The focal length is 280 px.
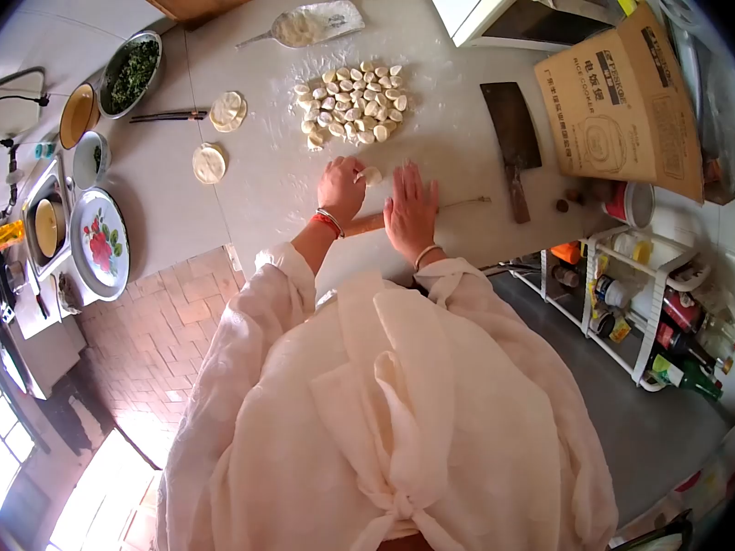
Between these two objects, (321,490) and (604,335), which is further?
(604,335)

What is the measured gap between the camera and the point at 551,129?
45.9 centimetres

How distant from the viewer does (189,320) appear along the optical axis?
1.375m

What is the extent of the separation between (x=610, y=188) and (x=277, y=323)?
0.736 metres

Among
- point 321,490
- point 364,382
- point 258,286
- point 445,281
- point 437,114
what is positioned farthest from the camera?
point 437,114

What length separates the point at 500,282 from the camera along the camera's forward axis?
4.138ft

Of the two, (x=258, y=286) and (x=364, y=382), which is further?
(x=258, y=286)

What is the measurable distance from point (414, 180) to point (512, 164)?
217 millimetres

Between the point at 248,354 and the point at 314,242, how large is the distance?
19.7 centimetres

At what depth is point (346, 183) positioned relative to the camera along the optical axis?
0.432 metres

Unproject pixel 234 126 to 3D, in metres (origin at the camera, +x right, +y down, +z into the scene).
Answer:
(-0.263, -0.298, 0.461)

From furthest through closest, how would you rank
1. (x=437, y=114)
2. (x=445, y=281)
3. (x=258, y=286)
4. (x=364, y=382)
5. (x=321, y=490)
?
(x=437, y=114) > (x=445, y=281) > (x=258, y=286) > (x=364, y=382) > (x=321, y=490)

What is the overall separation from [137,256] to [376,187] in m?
0.594

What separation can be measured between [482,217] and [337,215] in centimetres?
28.9

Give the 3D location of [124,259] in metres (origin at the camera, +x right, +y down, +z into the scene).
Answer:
(-0.630, -0.043, 0.530)

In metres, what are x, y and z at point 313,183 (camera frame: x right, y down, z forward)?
(-0.100, -0.174, 0.504)

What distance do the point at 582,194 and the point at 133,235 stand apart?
1070 mm

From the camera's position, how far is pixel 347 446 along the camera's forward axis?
0.529 ft

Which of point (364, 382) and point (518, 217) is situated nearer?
point (364, 382)

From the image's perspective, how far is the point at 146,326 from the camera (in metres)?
1.434

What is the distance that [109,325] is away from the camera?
4.687ft

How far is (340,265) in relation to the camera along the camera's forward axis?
553mm

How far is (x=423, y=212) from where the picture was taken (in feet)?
1.611
